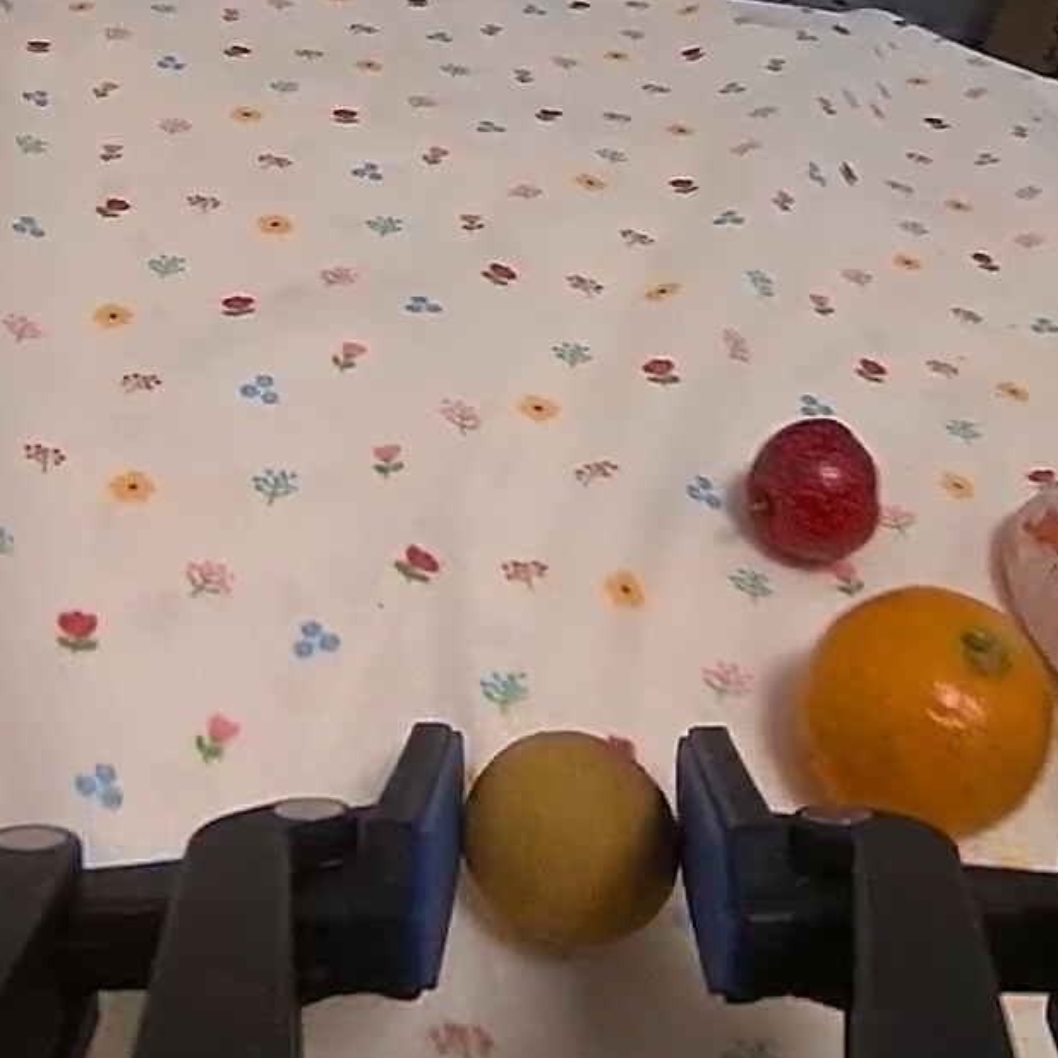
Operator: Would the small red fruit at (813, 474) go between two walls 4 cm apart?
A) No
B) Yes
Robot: B
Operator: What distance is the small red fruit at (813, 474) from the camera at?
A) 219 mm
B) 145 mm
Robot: A
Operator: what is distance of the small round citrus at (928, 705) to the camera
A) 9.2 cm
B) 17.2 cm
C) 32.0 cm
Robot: B
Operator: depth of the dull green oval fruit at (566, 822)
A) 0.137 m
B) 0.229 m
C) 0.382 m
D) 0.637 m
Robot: A
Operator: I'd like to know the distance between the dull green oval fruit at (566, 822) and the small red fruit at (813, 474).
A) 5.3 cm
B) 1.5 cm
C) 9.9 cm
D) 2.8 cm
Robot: C
